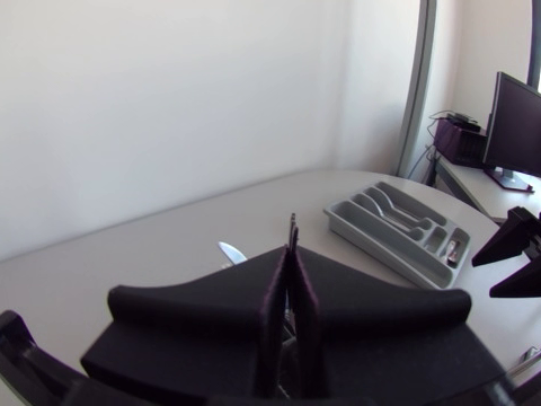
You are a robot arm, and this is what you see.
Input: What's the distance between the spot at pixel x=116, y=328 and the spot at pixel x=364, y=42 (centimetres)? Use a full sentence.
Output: As the crow flies, the spot at pixel x=116, y=328 to the spot at pixel x=364, y=42 is 107.4 cm.
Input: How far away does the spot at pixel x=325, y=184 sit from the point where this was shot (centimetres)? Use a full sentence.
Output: Along the camera's viewing axis, the spot at pixel x=325, y=184 is 84.0 cm out.
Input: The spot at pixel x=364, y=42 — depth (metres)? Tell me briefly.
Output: The spot at pixel x=364, y=42 sits 0.802 m from the camera.
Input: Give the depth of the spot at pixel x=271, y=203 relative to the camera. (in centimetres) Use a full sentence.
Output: In this image, the depth of the spot at pixel x=271, y=203 is roughly 73.3 cm.
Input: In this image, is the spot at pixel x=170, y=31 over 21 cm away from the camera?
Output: yes
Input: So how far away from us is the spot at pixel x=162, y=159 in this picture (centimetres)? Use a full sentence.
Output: From where the picture was taken, the spot at pixel x=162, y=159 is about 61.8 cm away.
